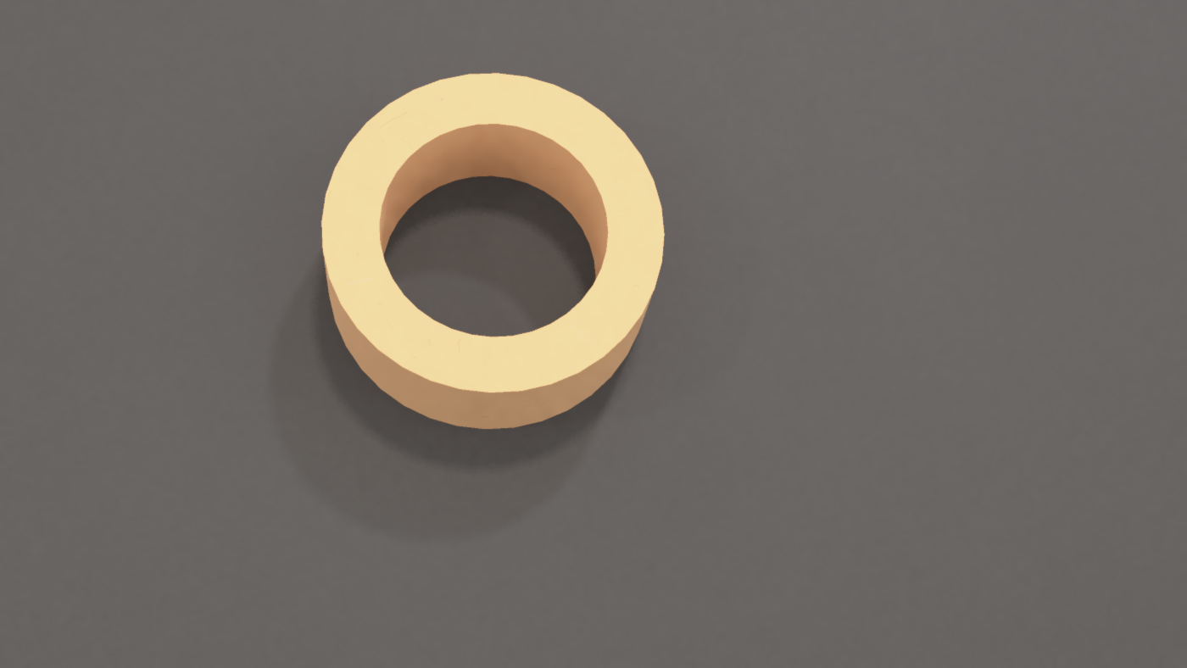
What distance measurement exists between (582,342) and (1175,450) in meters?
0.093

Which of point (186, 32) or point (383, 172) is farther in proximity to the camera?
point (186, 32)

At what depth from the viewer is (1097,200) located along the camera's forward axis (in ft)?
0.941

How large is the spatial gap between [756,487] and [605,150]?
5.4 centimetres

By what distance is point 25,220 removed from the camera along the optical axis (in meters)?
0.270

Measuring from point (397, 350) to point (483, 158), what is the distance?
38 mm

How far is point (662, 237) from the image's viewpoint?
0.845 ft

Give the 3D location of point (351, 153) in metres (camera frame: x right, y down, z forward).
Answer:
(-0.034, -0.025, 0.257)

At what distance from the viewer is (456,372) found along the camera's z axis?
249mm

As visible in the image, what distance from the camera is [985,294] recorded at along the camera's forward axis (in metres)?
0.280

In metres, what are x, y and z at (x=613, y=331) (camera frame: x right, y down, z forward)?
(0.003, 0.000, 0.253)

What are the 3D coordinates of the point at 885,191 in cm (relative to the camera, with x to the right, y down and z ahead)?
(4.5, -2.2, 28.4)

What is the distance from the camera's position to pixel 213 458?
0.261 meters

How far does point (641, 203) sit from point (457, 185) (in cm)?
3.4

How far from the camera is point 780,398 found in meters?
0.272

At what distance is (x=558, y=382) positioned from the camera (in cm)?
25.0

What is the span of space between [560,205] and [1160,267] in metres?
0.094

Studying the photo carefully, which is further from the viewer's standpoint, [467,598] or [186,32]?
[186,32]

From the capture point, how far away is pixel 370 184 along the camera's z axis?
256 millimetres

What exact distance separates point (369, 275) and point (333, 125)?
0.122 ft
